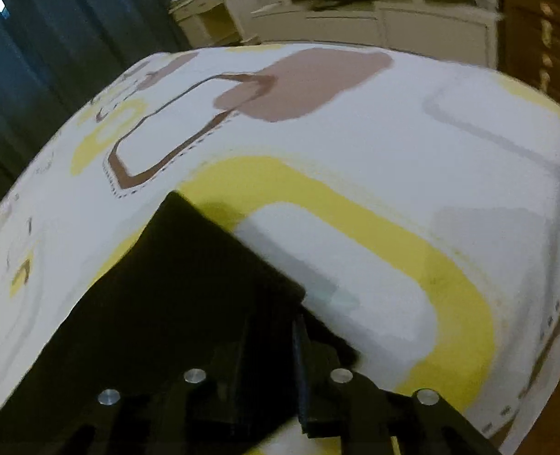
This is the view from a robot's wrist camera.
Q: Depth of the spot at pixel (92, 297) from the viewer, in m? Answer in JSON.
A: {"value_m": 0.178}
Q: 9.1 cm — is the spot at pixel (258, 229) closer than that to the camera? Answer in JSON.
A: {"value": false}
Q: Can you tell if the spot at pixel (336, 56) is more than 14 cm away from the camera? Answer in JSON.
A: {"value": true}
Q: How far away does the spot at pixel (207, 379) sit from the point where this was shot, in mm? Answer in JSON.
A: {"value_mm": 72}
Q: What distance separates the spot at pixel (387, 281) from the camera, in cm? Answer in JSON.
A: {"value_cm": 13.5}
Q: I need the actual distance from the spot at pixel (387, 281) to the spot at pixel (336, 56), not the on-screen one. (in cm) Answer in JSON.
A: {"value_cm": 32.6}
